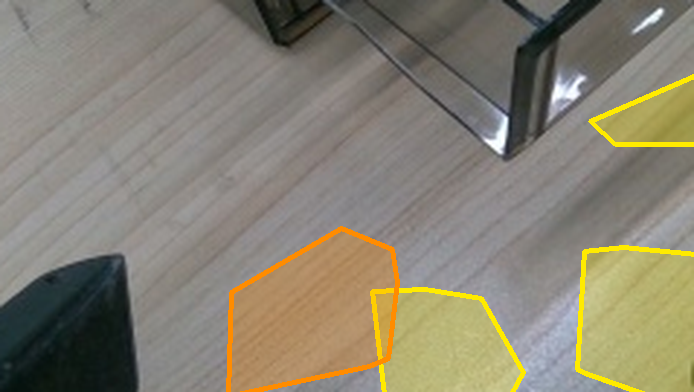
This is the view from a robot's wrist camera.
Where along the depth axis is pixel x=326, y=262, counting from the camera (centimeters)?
14 cm
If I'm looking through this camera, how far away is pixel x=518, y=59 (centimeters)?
9 cm
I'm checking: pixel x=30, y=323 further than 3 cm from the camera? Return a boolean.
true
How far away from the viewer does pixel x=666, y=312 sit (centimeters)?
12 cm
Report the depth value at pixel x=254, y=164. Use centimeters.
16 cm
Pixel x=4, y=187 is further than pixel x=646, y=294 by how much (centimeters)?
6 cm
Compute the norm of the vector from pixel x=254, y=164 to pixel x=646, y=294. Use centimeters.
9 cm
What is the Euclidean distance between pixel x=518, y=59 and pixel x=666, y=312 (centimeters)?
6 cm
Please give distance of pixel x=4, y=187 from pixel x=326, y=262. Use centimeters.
10 cm
